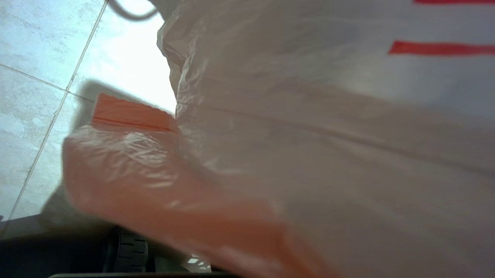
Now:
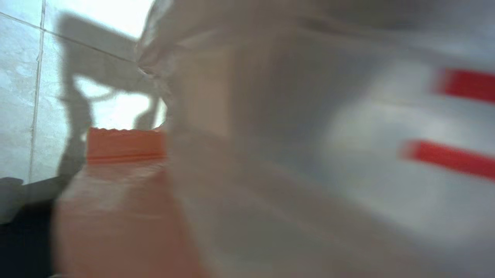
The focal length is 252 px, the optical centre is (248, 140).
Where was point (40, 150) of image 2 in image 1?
[31, 188]
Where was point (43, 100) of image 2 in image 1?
[49, 145]
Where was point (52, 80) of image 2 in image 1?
[62, 130]
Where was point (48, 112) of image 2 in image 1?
[50, 155]
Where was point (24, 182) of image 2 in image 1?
[4, 218]
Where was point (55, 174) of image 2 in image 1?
[39, 212]
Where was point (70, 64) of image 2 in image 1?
[83, 118]
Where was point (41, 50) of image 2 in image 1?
[60, 106]
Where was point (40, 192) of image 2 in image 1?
[17, 229]
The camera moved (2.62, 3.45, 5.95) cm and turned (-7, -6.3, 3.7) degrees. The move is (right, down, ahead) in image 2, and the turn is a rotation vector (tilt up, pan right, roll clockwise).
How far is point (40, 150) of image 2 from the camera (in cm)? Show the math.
In image 1: (31, 188)
Lens distortion: small
Corrected for the turn = (31, 188) rotated by (7, 6.3, -3.7) degrees = (81, 166)
Disparity in x = 81 - 40 = 41 px
Pixels from centre = 81 - 248 = -167 px
Depth = (focal length · move right - pixels from centre · move ahead) / disparity = (252 · 2.62 - (-167) · 5.95) / 41 = (660.24 - (-993.65)) / 41 = 1653.89 / 41 = 40.3 cm
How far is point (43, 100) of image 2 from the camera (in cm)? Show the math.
In image 1: (49, 145)
Lens distortion: small
Corrected for the turn = (49, 145) rotated by (7, 6.3, -3.7) degrees = (90, 126)
Disparity in x = 90 - 43 = 47 px
Pixels from centre = 90 - 248 = -158 px
Depth = (focal length · move right - pixels from centre · move ahead) / disparity = (252 · 2.62 - (-158) · 5.95) / 47 = (660.24 - (-940.1)) / 47 = 1600.34 / 47 = 34.0 cm
